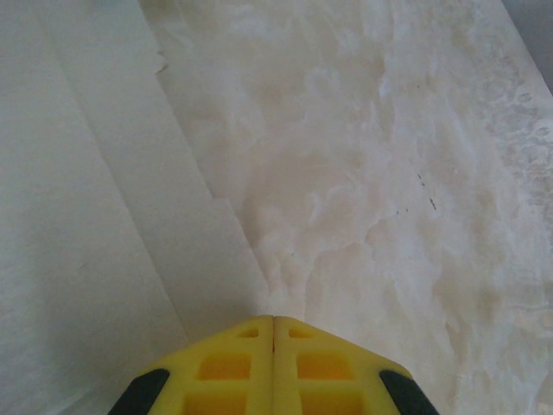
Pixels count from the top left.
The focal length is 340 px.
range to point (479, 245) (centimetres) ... 19.8
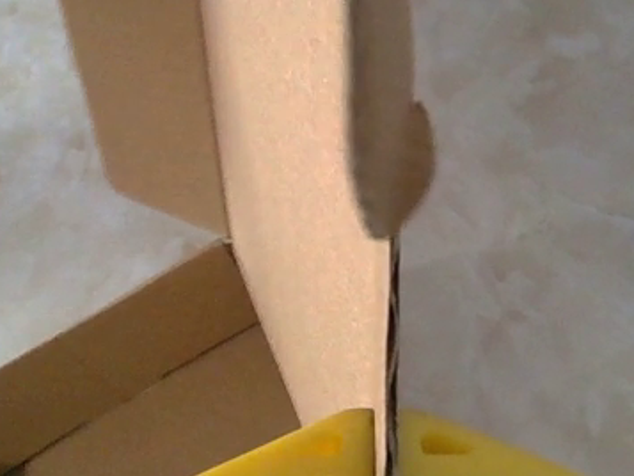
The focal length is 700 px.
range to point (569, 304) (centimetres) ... 28.4
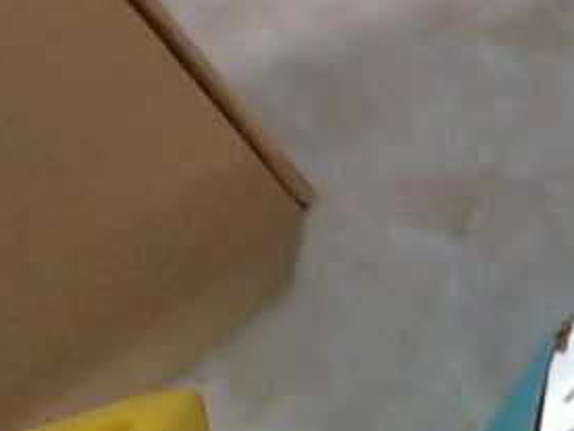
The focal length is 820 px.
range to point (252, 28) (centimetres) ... 28.7
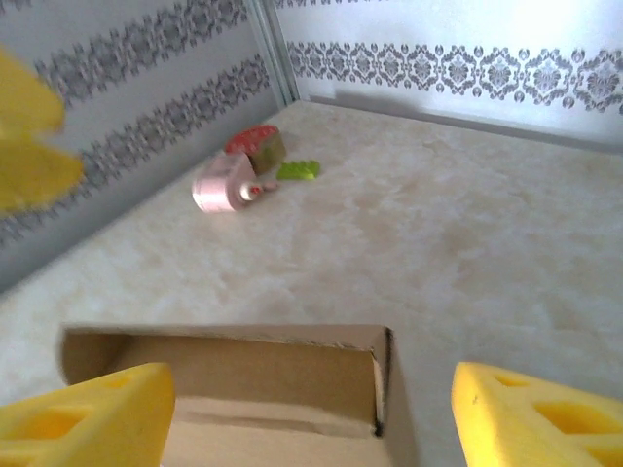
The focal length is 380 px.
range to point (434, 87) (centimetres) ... 59.3
